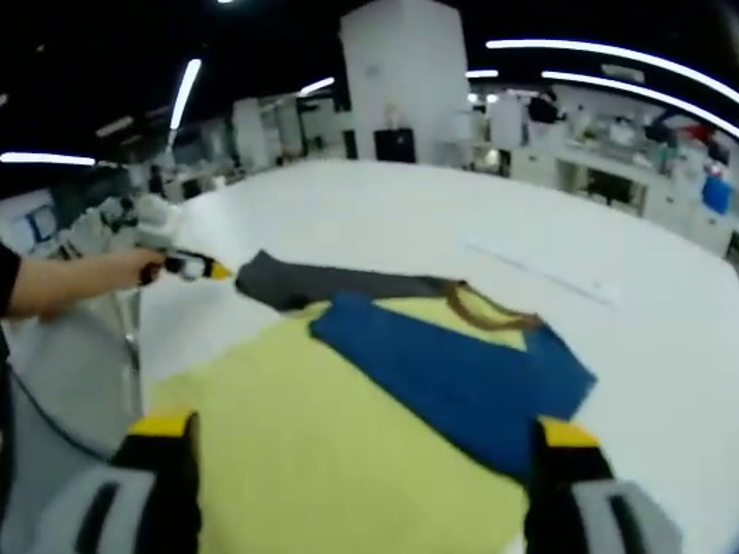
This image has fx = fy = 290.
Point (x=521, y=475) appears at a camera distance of 17 cm.
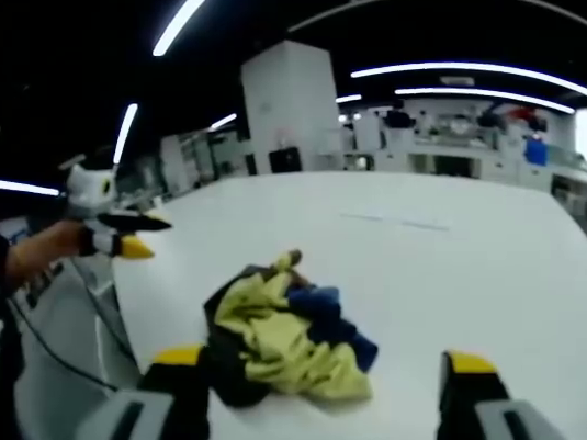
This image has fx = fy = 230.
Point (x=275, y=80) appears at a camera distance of 275 cm.
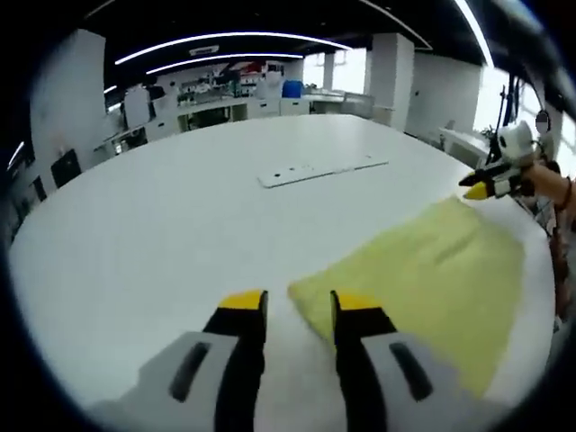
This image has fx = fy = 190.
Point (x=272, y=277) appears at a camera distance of 17 cm.
